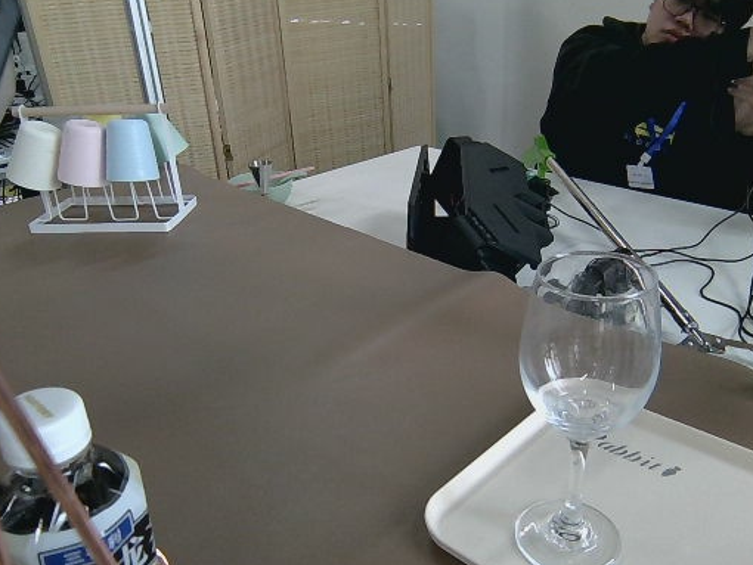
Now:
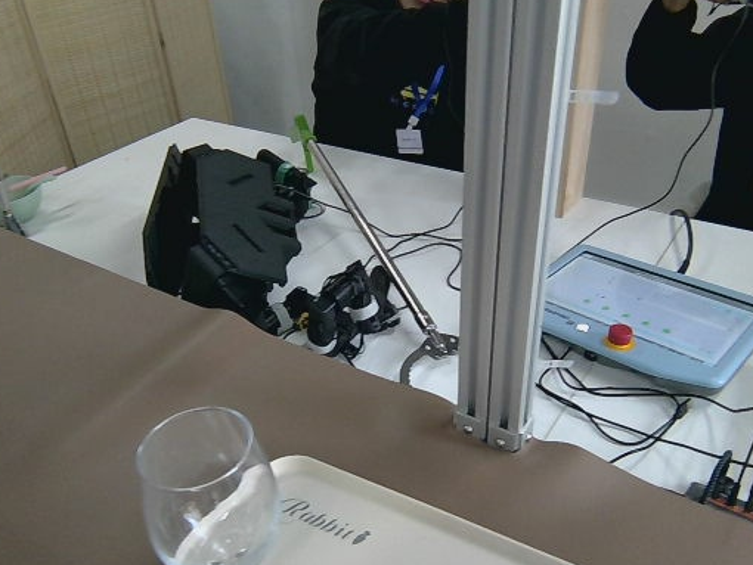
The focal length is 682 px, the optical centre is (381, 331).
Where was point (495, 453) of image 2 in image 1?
out of view
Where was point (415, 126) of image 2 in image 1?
[647, 163]
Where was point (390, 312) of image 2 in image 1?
hidden
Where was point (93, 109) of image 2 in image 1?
[321, 140]
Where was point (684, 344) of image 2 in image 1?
out of view
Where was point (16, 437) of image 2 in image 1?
[302, 347]
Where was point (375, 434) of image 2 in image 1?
[669, 387]
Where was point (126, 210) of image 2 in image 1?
[362, 209]
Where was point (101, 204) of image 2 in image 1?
[341, 201]
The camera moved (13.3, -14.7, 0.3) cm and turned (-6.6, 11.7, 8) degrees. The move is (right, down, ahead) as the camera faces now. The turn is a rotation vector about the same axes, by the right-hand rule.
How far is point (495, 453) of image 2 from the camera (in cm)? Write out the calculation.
Match in image 1: out of view, so can't triangulate
Depth by eye: about 61.3 cm
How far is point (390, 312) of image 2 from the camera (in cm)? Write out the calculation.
Match in image 1: hidden, so can't triangulate
Depth by eye: about 93.7 cm
